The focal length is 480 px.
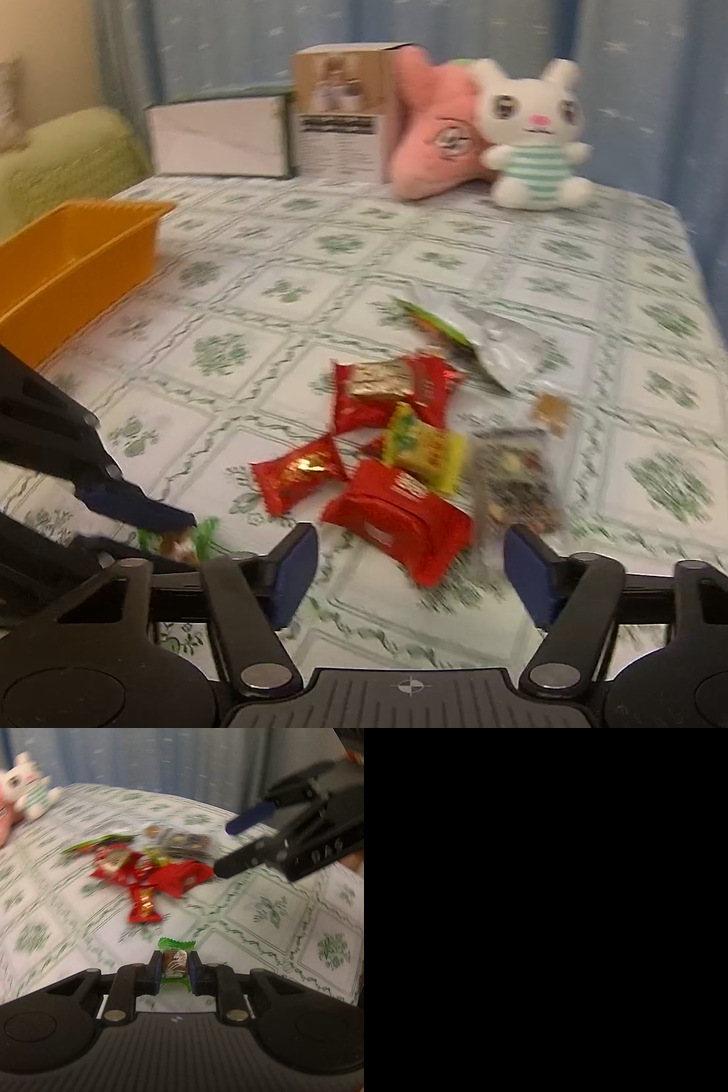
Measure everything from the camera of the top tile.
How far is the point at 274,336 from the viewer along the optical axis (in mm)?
354

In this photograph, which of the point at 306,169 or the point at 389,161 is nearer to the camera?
the point at 389,161

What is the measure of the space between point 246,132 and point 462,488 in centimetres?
59.7

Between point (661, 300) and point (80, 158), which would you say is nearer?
point (661, 300)

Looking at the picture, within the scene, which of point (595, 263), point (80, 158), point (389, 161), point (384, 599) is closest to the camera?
point (384, 599)

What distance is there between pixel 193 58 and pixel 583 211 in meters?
1.206

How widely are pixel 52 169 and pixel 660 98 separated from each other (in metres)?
1.471

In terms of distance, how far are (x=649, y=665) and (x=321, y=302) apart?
355 mm

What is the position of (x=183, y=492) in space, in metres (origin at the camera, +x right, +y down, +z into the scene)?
(-0.098, 0.066, 0.246)

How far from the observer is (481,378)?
0.983 ft

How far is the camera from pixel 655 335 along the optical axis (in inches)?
12.97

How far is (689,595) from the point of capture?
64 millimetres

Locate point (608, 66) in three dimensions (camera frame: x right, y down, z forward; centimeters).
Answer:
(32.4, -43.1, 53.7)

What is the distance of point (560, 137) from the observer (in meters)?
0.473

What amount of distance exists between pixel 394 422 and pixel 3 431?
17.6cm

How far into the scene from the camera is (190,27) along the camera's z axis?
109.9cm

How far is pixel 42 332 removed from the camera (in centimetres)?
33.9

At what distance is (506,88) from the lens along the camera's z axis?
47.2cm

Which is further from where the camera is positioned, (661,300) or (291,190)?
(291,190)

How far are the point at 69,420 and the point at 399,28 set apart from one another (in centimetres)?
87.4

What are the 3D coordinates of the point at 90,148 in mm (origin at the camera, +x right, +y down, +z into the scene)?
(-844, -674, 1243)

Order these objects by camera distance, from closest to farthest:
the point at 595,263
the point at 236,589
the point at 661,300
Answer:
1. the point at 236,589
2. the point at 661,300
3. the point at 595,263

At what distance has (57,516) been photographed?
235mm
